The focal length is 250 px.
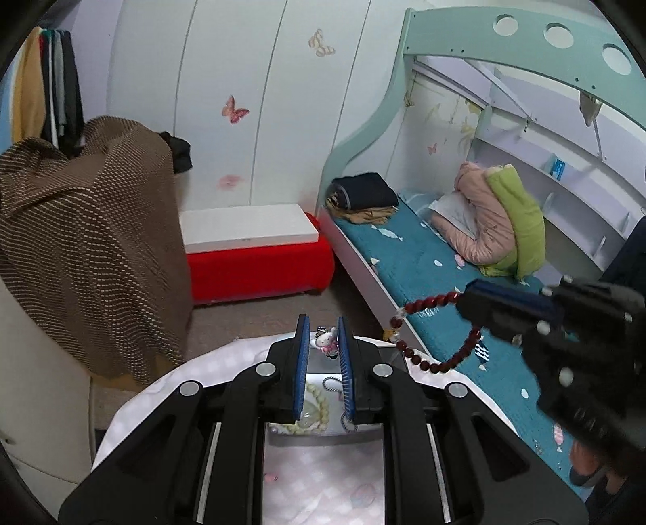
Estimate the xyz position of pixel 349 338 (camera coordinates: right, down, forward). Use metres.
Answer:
(0.011, 0.032, 0.099)

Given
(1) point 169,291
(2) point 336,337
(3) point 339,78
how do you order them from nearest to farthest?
(2) point 336,337, (1) point 169,291, (3) point 339,78

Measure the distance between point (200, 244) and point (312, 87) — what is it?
0.876m

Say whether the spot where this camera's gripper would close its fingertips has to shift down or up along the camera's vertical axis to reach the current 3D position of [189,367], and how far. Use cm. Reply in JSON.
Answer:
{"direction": "down", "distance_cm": 9.6}

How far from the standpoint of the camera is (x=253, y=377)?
73mm

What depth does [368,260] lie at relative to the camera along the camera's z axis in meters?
1.012

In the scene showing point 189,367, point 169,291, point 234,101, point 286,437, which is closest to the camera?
point 286,437

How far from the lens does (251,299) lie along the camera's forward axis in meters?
1.241

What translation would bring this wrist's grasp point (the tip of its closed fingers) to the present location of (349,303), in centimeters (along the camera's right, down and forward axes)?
(14.6, 20.8, 122.9)

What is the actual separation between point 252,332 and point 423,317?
0.750m

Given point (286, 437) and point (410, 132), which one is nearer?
point (286, 437)

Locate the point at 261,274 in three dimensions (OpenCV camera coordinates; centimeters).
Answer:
(-27.8, 6.3, 109.9)

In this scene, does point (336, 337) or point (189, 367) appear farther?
point (189, 367)

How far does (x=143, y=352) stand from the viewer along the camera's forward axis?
0.492 meters

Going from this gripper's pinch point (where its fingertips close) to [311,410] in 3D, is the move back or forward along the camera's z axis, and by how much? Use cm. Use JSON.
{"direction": "forward", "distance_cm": 10.9}

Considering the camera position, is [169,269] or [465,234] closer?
[169,269]

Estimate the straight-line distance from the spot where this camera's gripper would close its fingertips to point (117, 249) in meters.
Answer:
0.467

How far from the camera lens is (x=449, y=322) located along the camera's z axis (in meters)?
0.782

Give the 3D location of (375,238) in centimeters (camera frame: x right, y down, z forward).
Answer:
(23.7, -9.9, 111.9)

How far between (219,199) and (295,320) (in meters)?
0.721

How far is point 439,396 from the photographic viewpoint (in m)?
0.068

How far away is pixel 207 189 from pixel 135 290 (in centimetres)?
81.6

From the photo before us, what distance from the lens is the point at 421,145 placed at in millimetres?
1379

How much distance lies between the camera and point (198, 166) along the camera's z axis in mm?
1008

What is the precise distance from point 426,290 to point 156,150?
1.059m

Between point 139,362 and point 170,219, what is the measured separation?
45.8 cm

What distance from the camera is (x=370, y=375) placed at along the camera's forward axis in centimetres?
7.5
